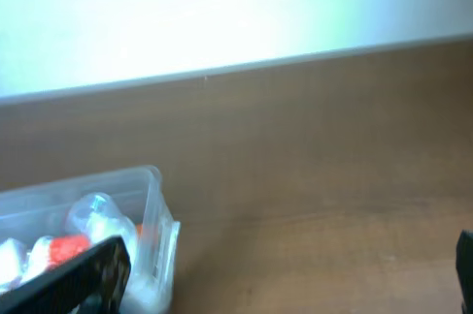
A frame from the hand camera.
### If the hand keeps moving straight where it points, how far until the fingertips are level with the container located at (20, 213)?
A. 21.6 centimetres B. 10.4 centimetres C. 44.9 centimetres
A

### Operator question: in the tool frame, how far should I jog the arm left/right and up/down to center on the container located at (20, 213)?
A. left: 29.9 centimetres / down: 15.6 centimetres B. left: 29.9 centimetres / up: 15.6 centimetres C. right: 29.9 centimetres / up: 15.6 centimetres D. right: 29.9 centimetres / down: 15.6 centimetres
A

